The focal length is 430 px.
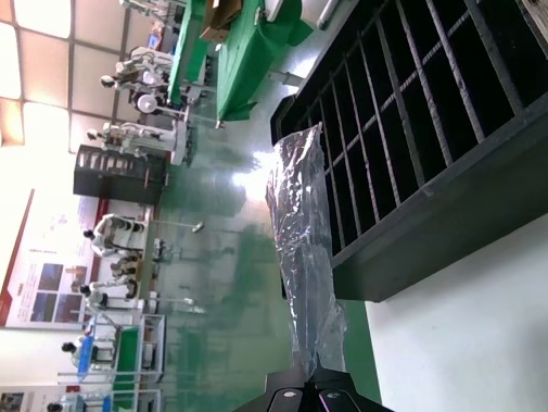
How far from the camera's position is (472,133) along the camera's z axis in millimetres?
412

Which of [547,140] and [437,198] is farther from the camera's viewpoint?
[437,198]

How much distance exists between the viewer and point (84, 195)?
28.362 feet

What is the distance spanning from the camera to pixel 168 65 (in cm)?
620.5

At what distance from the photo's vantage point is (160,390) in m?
6.50

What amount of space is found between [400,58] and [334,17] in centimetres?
206.7

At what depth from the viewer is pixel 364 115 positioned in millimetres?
552

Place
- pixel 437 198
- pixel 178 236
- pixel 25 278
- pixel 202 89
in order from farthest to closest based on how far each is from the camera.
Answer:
1. pixel 25 278
2. pixel 178 236
3. pixel 202 89
4. pixel 437 198

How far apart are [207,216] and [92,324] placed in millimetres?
3199

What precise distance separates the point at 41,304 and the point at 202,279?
13.872 feet

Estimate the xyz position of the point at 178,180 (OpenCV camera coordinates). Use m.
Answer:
(-1.689, -0.443, 7.648)

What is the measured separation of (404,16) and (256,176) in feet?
11.05

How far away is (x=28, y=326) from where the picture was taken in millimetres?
7452

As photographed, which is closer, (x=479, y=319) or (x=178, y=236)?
(x=479, y=319)

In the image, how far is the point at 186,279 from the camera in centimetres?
596.8

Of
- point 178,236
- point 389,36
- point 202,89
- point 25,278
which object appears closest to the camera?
point 389,36

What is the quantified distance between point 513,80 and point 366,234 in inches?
7.88

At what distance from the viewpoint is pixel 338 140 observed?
0.61 m

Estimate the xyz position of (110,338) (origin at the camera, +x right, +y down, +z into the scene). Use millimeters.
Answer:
(-2655, 2149, 6962)

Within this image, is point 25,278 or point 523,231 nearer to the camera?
point 523,231

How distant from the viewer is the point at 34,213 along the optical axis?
8279mm

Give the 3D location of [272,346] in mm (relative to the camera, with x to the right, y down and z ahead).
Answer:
(-6, 991, 3007)

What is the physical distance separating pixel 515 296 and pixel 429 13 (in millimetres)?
333
